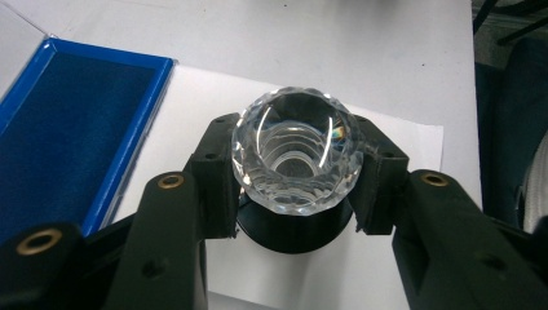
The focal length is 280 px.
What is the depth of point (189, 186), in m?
0.07
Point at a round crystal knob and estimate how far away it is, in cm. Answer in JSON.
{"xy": [282, 116], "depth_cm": 9.2}
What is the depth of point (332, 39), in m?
0.19
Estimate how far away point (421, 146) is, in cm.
16.0
